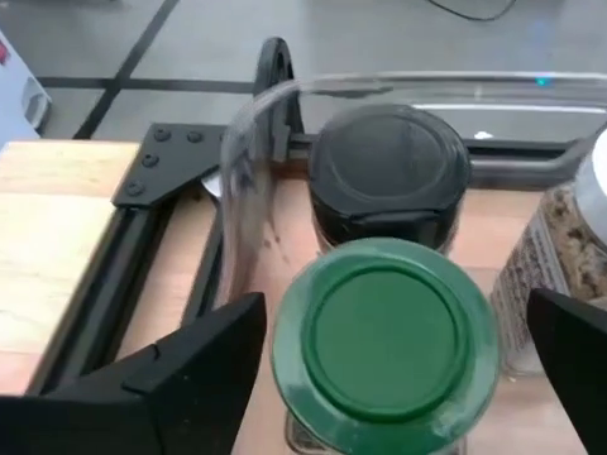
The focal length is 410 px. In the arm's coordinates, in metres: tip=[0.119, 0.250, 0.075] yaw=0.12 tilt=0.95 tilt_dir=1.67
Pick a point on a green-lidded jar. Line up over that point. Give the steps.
Green-lidded jar: pixel (385, 334)
Spot straight below the gripper: (394, 303)
Gap right in the image ≈ -0.004 m
Gap up in the image ≈ -0.018 m
Image right, in the arm's axes = (cos(yaw), sin(yaw)) = (cos(0.12), sin(0.12)) = (0.993, 0.120)
Image up, in the arm's axes = (-sin(yaw), cos(yaw)) = (-0.120, 0.993)
Move = gap right × image right + gap up × image up = -0.004 × (0.993, 0.120) + (-0.018) × (-0.120, 0.993) = (-0.002, -0.018) m
Goal = tip + move = (0.119, 0.250) + (-0.002, -0.018) = (0.117, 0.232) m
Length of the move = √((-0.002)² + (-0.018)²) = 0.018 m
Lined up before moving (within 0.02 m)? 0.018 < 0.02, so yes
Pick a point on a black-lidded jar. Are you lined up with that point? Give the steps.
Black-lidded jar: pixel (390, 166)
Spot straight below the gripper: (394, 303)
Gap right in the image ≈ -0.002 m
Gap up in the image ≈ 0.027 m
Image right, in the arm's axes = (cos(yaw), sin(yaw)) = (cos(0.12), sin(0.12)) = (0.993, 0.120)
Image up, in the arm's axes = (-sin(yaw), cos(yaw)) = (-0.120, 0.993)
Move = gap right × image right + gap up × image up = -0.002 × (0.993, 0.120) + 0.027 × (-0.120, 0.993) = (-0.005, 0.027) m
Goal = tip + move = (0.119, 0.250) + (-0.005, 0.027) = (0.114, 0.277) m
Length of the move = √((-0.005)² + 0.027²) = 0.027 m
Lined up (within 0.02 m)? 0.027 ≥ 0.02, so no
